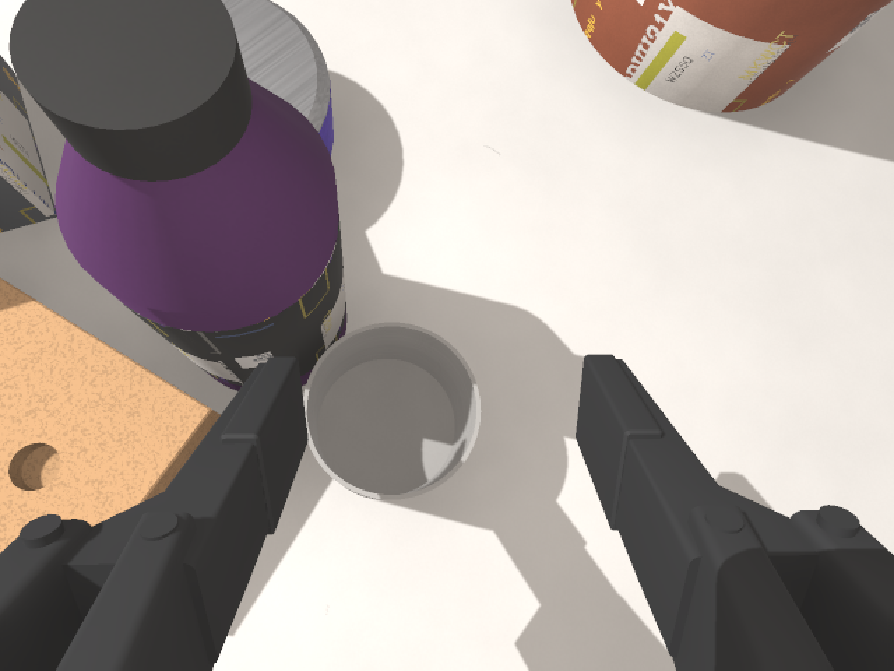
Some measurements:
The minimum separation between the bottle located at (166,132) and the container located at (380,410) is 5mm.
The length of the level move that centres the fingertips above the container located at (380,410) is 10mm.
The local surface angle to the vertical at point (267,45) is 90 deg.
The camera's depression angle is 72 deg.
